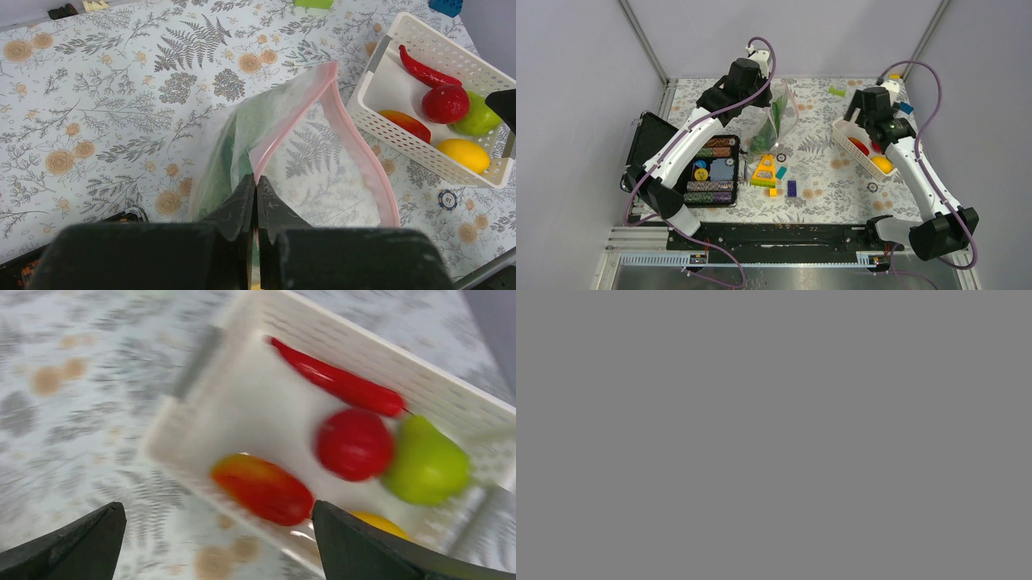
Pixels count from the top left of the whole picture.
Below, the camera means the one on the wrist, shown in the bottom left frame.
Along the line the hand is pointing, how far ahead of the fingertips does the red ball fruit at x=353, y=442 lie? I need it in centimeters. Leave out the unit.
13.2
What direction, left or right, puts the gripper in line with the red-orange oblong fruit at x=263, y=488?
right
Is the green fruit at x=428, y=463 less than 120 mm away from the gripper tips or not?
no
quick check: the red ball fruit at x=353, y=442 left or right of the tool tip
right
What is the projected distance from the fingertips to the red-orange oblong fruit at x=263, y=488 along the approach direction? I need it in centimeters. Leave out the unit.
11.7
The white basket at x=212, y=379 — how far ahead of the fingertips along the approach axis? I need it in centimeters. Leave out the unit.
23.7
